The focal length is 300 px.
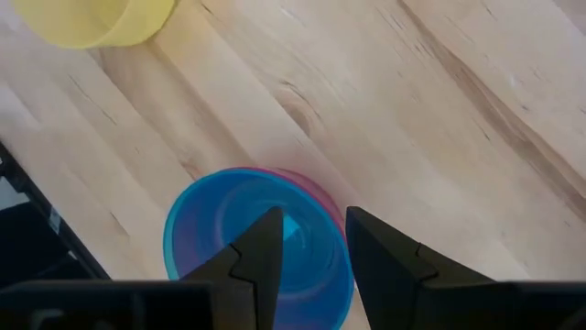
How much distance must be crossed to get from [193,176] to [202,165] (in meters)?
0.013

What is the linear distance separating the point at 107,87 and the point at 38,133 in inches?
3.82

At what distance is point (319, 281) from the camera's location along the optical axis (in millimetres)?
204

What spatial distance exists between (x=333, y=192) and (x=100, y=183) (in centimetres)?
20.6

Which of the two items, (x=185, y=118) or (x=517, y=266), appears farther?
(x=185, y=118)

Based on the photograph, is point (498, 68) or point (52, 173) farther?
point (52, 173)

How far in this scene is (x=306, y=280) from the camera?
20.9 centimetres

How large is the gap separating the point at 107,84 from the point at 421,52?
0.233 m

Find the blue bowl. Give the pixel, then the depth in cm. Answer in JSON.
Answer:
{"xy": [247, 203], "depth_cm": 21.1}

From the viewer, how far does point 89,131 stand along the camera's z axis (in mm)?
252

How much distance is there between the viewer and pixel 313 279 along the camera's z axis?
8.13 inches

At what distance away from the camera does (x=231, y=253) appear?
69 millimetres

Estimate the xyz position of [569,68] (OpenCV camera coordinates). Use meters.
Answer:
(0.140, -0.050, 0.149)

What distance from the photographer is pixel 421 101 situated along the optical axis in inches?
6.75

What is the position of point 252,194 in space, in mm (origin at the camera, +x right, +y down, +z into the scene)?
(-27, 19, 206)

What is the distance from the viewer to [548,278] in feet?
0.555

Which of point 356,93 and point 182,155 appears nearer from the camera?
point 356,93

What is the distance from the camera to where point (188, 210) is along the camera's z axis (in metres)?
0.185
